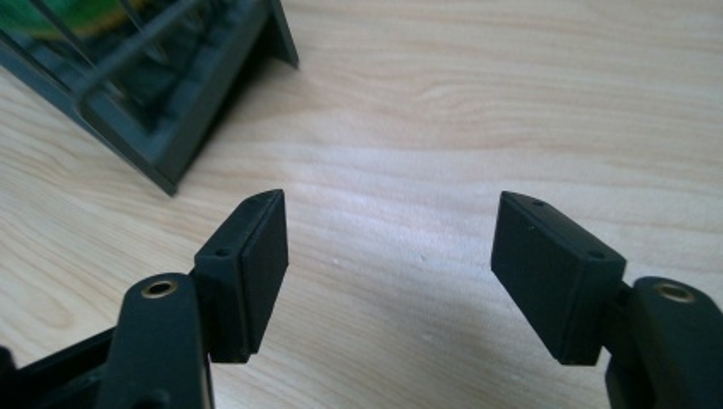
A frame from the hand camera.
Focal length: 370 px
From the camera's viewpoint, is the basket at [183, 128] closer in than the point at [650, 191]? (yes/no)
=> no
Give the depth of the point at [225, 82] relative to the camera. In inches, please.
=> 6.5 inches
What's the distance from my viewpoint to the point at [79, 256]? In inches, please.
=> 6.3 inches
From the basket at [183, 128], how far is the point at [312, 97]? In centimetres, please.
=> 6.2 centimetres
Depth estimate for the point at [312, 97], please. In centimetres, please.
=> 18.4 centimetres
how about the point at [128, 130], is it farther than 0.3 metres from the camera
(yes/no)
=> no
